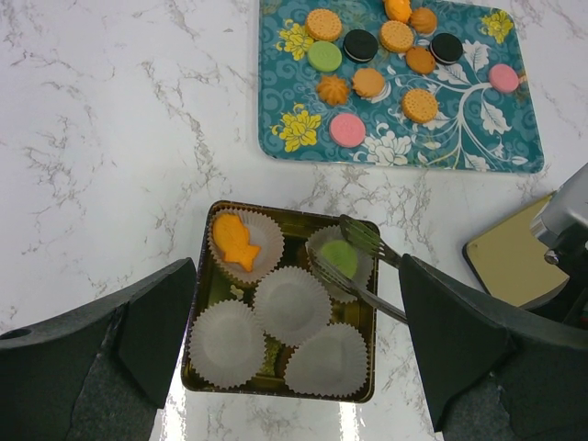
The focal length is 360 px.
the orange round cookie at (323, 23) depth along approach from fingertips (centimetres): 41.5
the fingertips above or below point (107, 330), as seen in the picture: above
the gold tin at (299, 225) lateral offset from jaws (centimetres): 0.2 right
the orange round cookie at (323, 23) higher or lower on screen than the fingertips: higher
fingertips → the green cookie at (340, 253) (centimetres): 24.1
